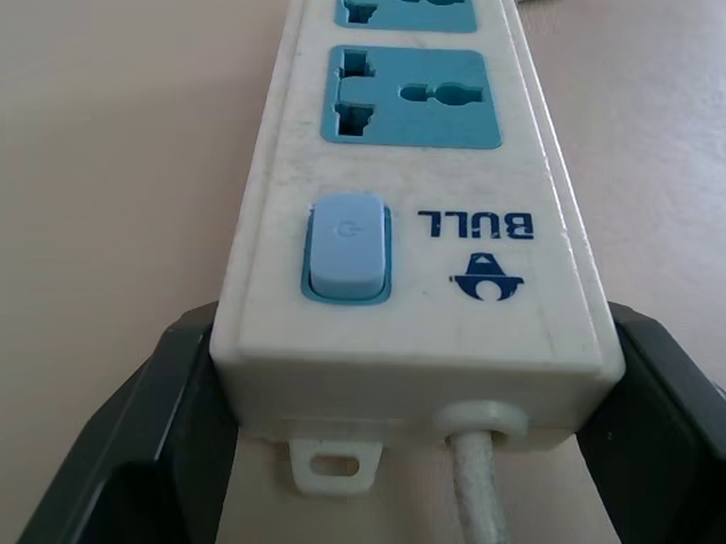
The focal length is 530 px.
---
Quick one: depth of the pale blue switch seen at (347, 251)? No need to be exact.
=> 8 centimetres
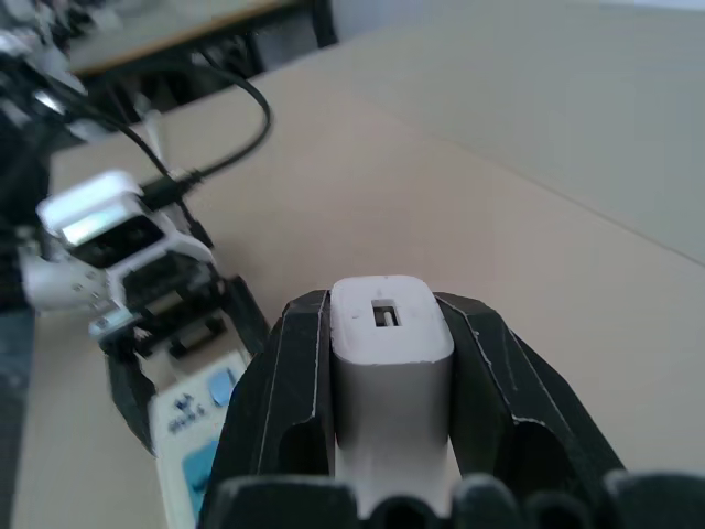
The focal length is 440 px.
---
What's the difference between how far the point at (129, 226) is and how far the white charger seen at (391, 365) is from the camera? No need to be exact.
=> 15 centimetres
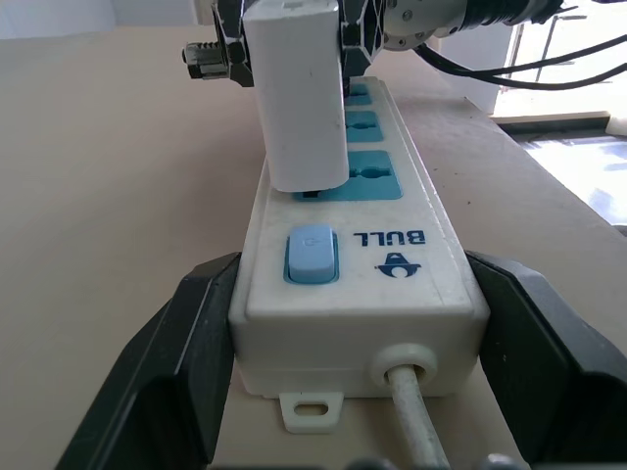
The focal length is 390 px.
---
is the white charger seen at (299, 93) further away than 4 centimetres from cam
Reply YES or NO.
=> YES
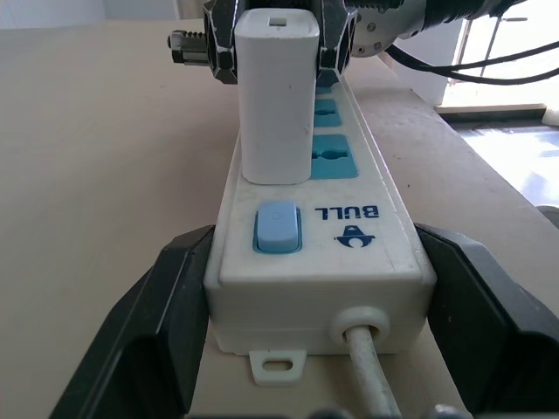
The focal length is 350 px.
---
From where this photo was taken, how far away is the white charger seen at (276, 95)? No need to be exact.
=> 9 centimetres
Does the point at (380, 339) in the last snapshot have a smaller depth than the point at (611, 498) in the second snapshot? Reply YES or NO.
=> NO
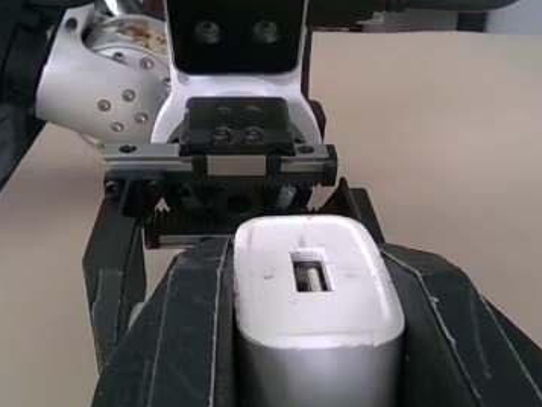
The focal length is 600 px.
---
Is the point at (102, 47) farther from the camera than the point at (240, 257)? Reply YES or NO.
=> YES
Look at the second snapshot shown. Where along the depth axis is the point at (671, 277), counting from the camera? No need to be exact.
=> 26 centimetres
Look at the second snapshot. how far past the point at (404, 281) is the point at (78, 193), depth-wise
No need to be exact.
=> 12 centimetres
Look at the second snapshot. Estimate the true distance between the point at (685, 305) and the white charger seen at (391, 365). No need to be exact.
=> 25 centimetres
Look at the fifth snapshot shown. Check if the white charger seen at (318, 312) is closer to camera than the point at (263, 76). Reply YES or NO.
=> YES
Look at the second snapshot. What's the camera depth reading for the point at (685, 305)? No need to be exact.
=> 24 centimetres
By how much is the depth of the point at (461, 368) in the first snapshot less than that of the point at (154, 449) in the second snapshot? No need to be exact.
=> 14 centimetres
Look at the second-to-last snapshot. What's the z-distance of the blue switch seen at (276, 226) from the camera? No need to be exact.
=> 9 centimetres
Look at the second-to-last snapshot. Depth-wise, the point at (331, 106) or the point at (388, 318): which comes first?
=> the point at (388, 318)
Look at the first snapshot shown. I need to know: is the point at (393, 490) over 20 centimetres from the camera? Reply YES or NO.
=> NO
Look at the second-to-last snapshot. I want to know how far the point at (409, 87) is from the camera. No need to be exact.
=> 29 centimetres
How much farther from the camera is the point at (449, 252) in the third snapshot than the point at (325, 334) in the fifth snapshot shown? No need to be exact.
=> 2 centimetres
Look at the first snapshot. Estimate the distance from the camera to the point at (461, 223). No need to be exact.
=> 9 centimetres
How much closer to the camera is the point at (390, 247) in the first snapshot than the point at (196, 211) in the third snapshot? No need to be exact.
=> 10 centimetres
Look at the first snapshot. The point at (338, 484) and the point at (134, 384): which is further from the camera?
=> the point at (338, 484)
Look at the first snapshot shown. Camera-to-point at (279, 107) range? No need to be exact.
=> 11 centimetres
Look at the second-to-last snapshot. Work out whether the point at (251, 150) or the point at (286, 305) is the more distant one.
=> the point at (251, 150)
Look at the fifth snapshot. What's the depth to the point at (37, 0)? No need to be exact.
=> 25 centimetres
